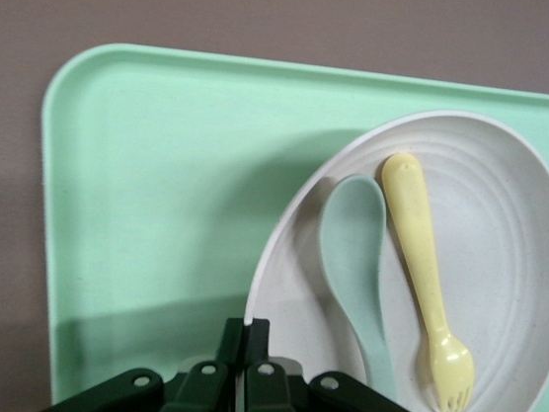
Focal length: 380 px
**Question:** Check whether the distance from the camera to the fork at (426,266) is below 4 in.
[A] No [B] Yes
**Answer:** [A] No

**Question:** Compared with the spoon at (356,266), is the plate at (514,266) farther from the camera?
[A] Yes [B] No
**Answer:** [A] Yes

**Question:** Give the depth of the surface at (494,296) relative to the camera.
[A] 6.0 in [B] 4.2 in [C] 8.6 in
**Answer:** [C] 8.6 in

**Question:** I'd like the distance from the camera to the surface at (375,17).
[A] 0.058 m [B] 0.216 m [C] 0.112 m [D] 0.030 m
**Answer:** [B] 0.216 m

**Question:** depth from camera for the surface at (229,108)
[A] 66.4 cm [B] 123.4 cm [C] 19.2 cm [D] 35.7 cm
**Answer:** [C] 19.2 cm

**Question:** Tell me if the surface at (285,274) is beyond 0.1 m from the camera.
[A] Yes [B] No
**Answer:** [A] Yes

